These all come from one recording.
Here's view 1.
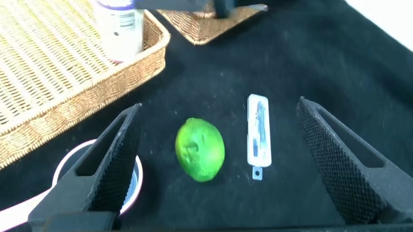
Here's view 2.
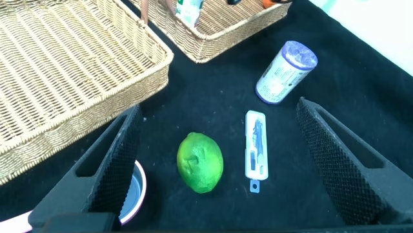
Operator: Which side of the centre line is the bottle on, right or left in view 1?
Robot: left
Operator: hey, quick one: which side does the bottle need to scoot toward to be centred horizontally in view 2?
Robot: left
